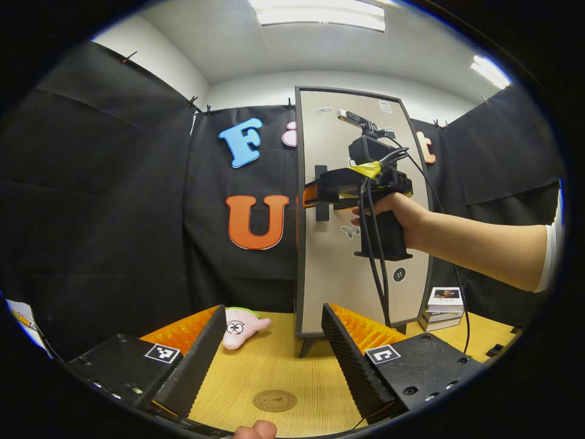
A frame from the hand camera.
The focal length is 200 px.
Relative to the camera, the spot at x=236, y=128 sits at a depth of 39 inches.
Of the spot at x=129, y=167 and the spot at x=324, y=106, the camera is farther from the spot at x=129, y=167.
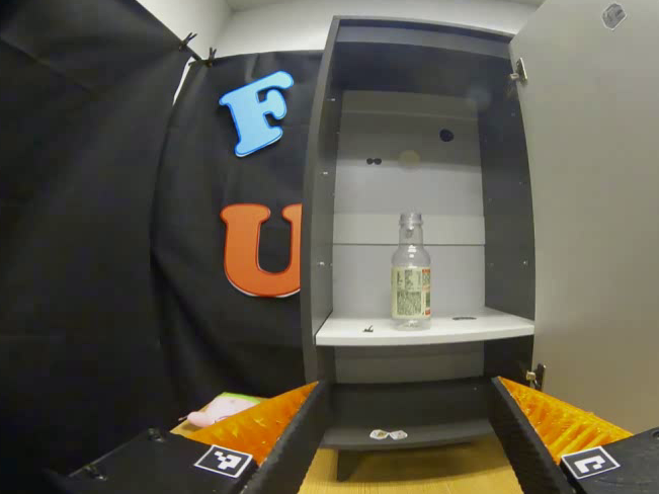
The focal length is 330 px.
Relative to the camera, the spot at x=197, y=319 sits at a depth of 36 inches.
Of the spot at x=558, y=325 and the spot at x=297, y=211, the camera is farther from the spot at x=297, y=211.
